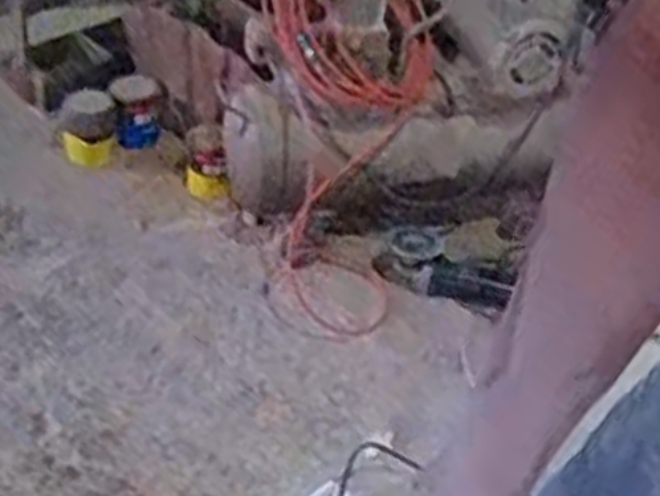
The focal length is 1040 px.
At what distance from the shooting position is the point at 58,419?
5.358ft

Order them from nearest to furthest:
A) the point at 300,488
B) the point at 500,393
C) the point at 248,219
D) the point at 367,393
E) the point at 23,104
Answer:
the point at 500,393 < the point at 300,488 < the point at 367,393 < the point at 248,219 < the point at 23,104

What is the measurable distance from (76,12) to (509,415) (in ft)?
6.89

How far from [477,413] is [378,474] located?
3.532 ft

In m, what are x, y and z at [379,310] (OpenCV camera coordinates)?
(0.090, 0.114, 1.872)

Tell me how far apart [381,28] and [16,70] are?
0.93 metres

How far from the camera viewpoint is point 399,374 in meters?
1.76

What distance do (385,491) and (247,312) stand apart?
0.47 meters

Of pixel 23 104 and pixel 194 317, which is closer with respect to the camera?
pixel 194 317

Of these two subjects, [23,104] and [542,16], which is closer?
[542,16]

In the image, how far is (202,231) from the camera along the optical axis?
6.652 feet

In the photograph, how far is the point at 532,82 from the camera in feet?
5.90

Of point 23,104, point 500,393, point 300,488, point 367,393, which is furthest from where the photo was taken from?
point 23,104

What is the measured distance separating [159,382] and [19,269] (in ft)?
1.27

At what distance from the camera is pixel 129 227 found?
2.01m

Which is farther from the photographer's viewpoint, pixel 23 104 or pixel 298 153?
pixel 23 104

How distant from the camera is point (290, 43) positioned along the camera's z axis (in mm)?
1783

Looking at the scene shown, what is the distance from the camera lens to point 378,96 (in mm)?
1856

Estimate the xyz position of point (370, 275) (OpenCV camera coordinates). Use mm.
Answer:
(75, 51, 1918)

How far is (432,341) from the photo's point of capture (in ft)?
6.01

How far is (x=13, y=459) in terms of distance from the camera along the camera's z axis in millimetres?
1555

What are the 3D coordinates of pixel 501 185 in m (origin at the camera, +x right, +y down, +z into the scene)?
(0.323, -0.117, 1.970)

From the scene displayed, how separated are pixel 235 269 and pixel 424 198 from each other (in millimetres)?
383
